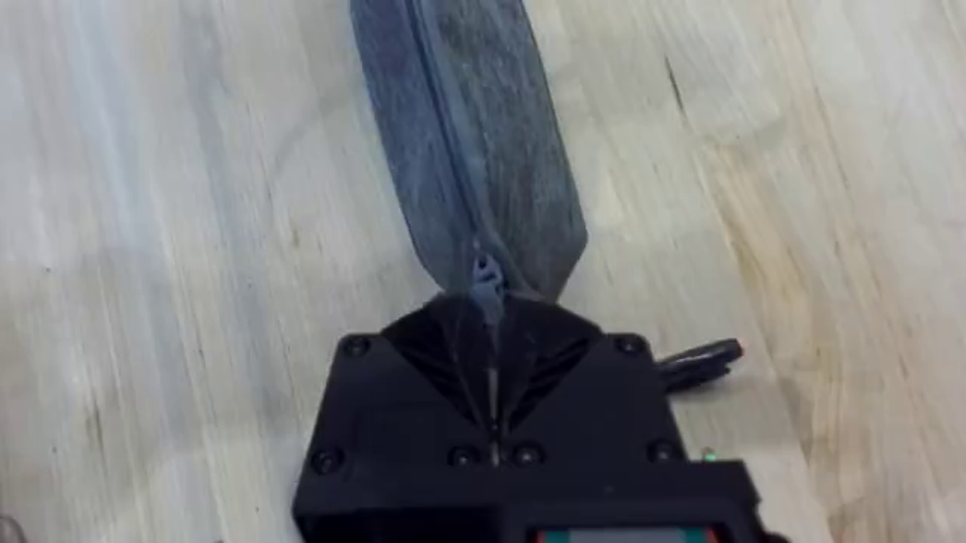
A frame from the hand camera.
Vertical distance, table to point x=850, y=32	0.0 centimetres
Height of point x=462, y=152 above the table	7.7 centimetres
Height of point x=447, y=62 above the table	7.7 centimetres
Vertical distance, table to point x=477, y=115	7.2 centimetres
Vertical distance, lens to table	27.7 centimetres
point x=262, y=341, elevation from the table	0.0 centimetres
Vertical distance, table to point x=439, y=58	7.8 centimetres
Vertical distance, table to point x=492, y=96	6.5 centimetres
